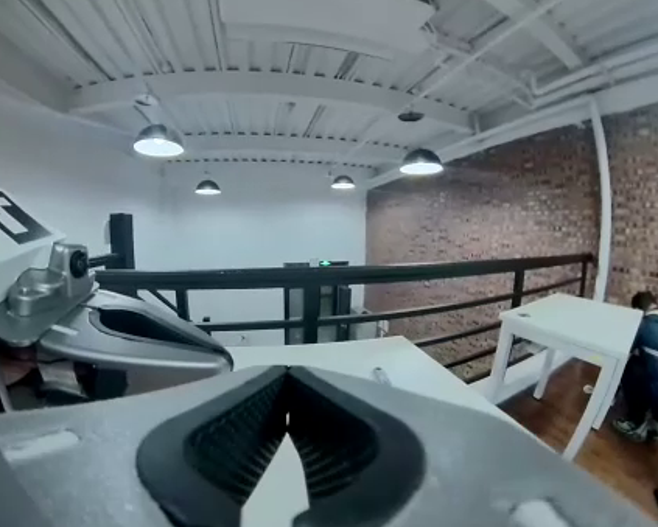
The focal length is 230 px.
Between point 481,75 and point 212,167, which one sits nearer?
point 481,75

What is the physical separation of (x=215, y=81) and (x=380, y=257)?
5.554 metres

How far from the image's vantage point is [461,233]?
3836 mm

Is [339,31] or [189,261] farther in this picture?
[189,261]

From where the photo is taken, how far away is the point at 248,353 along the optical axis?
2.216 feet

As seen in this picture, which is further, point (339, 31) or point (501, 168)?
point (501, 168)

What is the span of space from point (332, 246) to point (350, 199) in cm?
147.9

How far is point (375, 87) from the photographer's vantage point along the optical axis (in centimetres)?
262.5

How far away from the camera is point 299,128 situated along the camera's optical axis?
12.794ft

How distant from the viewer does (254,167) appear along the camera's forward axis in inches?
224.79

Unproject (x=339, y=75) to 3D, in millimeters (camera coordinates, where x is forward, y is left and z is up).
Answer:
(2389, -207, 2273)

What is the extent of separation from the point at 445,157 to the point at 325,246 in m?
3.918

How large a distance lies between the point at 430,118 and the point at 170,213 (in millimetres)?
6099

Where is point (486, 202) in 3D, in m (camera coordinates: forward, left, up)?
(3.311, -2.442, 0.889)

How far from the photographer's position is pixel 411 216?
5.160 meters

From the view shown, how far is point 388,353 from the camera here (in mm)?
750

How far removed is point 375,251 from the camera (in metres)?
6.761

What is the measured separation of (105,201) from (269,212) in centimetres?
396.1

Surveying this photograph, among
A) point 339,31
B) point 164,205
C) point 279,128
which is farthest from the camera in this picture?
point 164,205

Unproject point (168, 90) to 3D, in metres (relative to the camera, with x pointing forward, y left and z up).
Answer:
(1.889, 1.765, 1.983)

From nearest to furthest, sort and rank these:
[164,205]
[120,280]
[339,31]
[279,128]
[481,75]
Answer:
[120,280]
[339,31]
[481,75]
[279,128]
[164,205]

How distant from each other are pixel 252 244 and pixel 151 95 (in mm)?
4719

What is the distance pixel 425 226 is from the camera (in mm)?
4729
